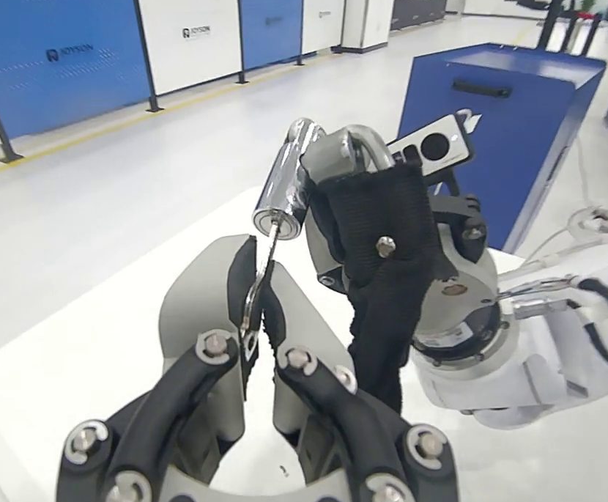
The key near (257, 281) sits 0.12 metres from the camera.
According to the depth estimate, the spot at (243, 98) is 3.77 metres from the camera.
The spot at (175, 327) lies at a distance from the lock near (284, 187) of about 0.07 metres.
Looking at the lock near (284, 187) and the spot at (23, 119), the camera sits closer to the lock near (284, 187).
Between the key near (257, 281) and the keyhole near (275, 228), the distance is 0.03 metres.
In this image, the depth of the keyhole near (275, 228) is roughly 0.14 metres.
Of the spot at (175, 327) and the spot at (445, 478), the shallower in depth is the spot at (445, 478).
